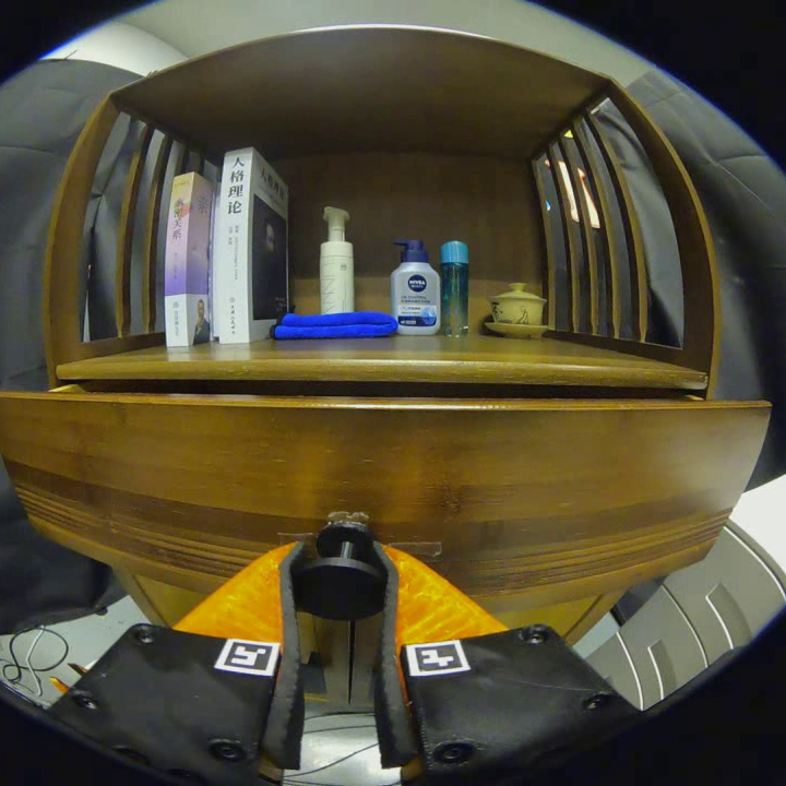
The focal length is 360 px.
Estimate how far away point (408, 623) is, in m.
0.082
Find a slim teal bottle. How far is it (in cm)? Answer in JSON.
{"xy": [452, 249], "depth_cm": 38.7}
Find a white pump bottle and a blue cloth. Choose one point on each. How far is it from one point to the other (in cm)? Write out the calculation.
White pump bottle: pixel (335, 252), depth ≈ 39.9 cm
Blue cloth: pixel (365, 323), depth ≈ 37.6 cm
Offset in the image plane ≈ 11.8 cm
Depth offset = 39.9 - 37.6 = 2.3 cm
Distance = √(offset in the image plane² + depth offset²) = √(11.8² + 2.3²) = 12.0 cm
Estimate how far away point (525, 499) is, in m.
0.148
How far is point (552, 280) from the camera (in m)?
0.439
